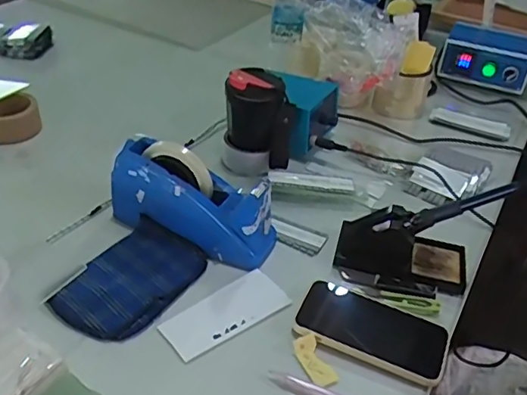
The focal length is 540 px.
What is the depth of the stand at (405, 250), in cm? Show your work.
Edges: (338, 238), (465, 264)
Physical size ≈ 15.8 cm
Apparent size = √((465 - 338)² + (264 - 238)²) = 130 px
Depth = focal length · physical size / apparent size = 540 · 15.8 / 130 = 65.6 cm
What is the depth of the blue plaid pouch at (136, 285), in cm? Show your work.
Edges: (77, 329), (180, 236)
Physical size ≈ 16.1 cm
Apparent size = √((180 - 77)² + (329 - 236)²) = 139 px
Depth = focal length · physical size / apparent size = 540 · 16.1 / 139 = 62.5 cm
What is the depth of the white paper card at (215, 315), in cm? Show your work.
Edges: (170, 344), (276, 284)
Physical size ≈ 13.5 cm
Apparent size = √((276 - 170)² + (344 - 284)²) = 122 px
Depth = focal length · physical size / apparent size = 540 · 13.5 / 122 = 59.8 cm
